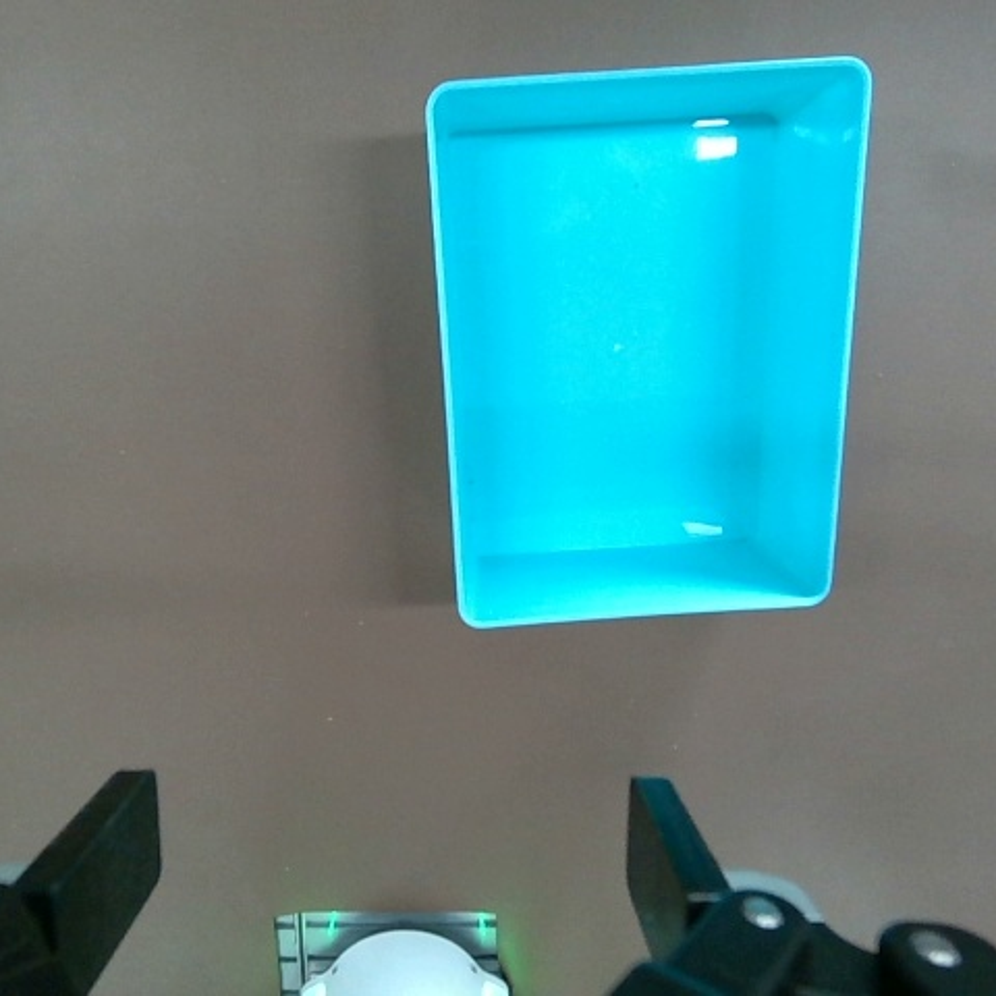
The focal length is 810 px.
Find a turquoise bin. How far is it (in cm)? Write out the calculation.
Pixel: (648, 227)
Edge pixels: (443, 355), (851, 330)
Size in pixels = √((851 − 443)² + (355 − 330)²) = 409 px
Actual size ≈ 26.0 cm
Depth = focal length × actual size ÷ size in pixels = 810 × 26.0 ÷ 409 = 51.5 cm
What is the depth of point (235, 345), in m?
0.566
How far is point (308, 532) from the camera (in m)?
0.607
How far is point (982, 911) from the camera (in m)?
0.720
